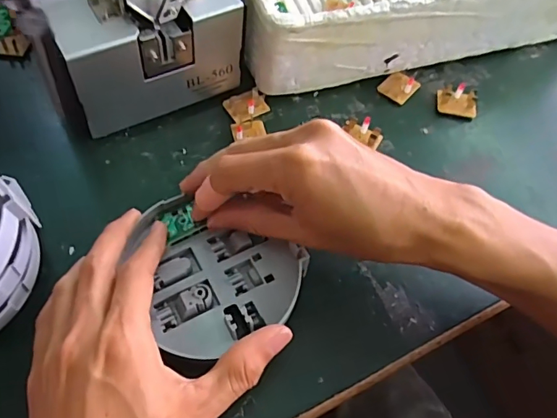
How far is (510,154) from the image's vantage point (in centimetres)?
37.8

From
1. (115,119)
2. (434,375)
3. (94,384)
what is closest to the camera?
(94,384)

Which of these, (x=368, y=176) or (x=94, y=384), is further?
(x=368, y=176)

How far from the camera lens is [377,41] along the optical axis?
1.168 feet

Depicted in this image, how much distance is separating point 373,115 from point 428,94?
5.5 cm

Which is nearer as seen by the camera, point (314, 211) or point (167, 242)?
point (314, 211)

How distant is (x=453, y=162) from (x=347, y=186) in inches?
6.20

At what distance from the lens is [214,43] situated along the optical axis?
0.334 m

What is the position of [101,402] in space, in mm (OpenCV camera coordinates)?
(-77, 84, 205)

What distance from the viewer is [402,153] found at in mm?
366

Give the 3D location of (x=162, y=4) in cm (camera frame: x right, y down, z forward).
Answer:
(-7.3, -12.8, 29.9)

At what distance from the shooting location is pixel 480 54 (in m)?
0.417

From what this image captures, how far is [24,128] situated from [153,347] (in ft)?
0.743

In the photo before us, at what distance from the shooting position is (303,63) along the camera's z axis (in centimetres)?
35.0

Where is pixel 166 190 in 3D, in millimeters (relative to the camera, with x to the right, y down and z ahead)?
(-77, -13, 328)

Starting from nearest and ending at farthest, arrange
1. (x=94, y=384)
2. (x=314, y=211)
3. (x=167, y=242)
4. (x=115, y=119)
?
(x=94, y=384)
(x=314, y=211)
(x=167, y=242)
(x=115, y=119)

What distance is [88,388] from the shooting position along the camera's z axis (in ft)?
0.680

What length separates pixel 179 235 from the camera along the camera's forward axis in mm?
291

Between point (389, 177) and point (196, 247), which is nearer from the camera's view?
point (389, 177)

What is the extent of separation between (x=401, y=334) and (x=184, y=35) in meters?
0.233

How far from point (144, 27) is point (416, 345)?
0.255 m

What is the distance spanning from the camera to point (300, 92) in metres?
0.378

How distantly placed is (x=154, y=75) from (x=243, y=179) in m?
0.125
